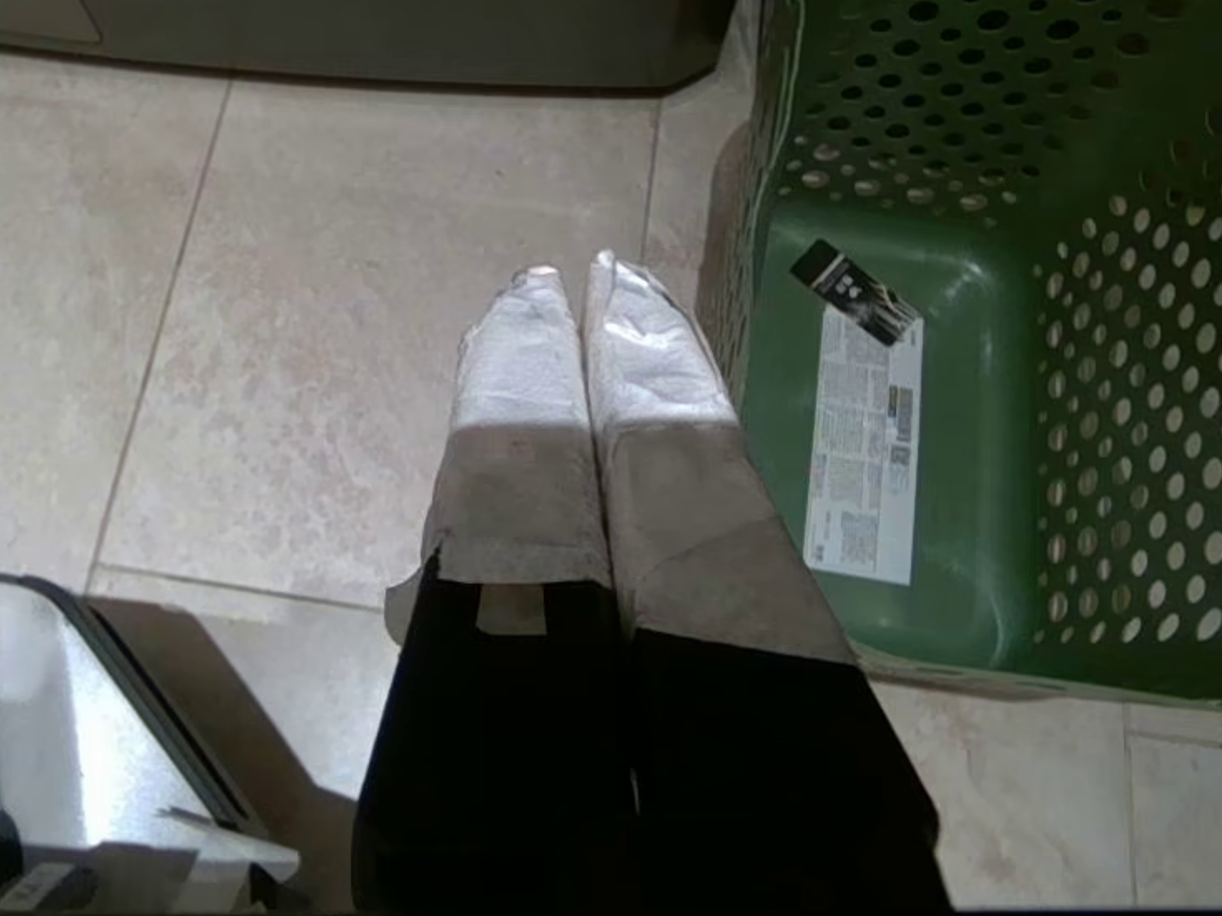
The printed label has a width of seventy-four millimetres.
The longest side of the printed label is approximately one hundred seventy-two millimetres.
